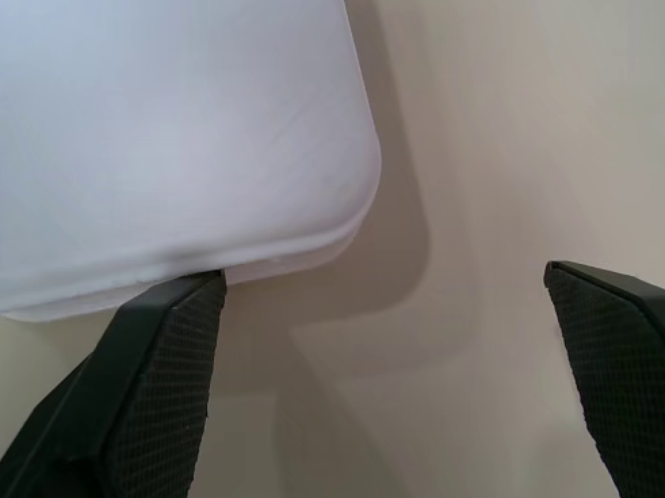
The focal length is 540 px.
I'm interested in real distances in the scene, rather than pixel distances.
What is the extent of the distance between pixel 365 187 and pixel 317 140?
0.01m

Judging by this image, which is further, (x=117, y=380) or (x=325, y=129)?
(x=325, y=129)

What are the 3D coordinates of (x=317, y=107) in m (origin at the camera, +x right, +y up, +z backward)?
(-0.003, 0.026, -0.096)

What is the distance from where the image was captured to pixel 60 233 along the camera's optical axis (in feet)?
0.29

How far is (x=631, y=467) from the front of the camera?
0.07 m

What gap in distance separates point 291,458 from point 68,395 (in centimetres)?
5.6

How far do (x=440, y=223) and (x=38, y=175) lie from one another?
0.269 feet

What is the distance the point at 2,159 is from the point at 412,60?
9.5 centimetres

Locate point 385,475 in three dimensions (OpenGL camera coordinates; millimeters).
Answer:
(11, -45, -107)

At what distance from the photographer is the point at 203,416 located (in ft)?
0.28

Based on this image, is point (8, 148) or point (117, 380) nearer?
point (117, 380)

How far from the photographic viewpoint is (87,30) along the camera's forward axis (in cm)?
9.9

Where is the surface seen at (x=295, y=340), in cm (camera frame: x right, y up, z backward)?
(-0.8, -1.9, -11.4)

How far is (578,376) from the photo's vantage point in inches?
3.53

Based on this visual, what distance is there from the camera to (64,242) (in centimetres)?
8.7

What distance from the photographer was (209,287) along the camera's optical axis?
3.35 inches

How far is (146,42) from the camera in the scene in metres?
0.10

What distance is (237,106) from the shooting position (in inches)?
3.78

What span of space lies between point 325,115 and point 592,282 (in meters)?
0.05

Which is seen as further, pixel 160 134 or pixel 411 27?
pixel 411 27

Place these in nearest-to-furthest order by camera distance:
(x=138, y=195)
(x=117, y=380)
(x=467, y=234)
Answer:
1. (x=117, y=380)
2. (x=138, y=195)
3. (x=467, y=234)

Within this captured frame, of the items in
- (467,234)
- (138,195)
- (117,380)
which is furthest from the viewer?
(467,234)

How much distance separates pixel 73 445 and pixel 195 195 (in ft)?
0.15
